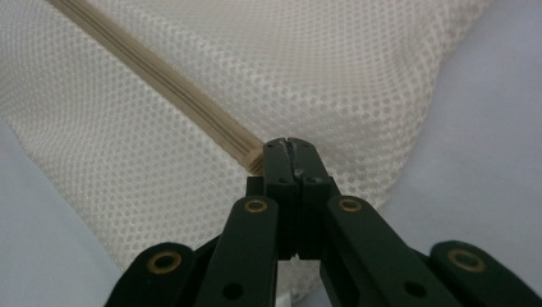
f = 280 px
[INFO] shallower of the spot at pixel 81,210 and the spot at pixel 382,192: The spot at pixel 382,192
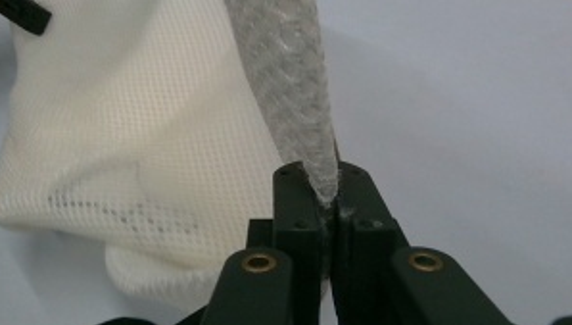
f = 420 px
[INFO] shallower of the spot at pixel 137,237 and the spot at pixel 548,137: The spot at pixel 137,237
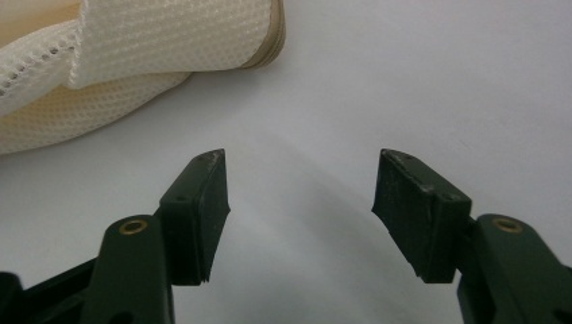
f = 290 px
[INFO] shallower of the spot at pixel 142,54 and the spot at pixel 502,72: The spot at pixel 142,54
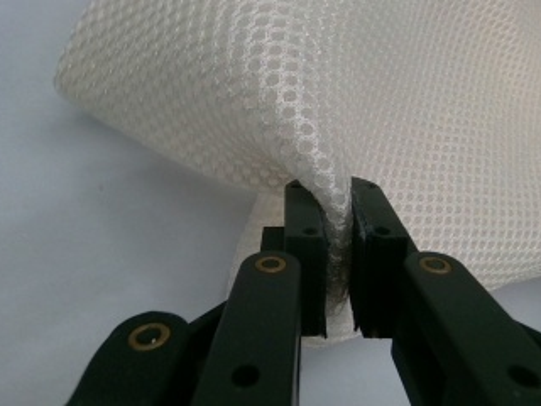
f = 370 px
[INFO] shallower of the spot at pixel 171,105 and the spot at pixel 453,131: The spot at pixel 171,105
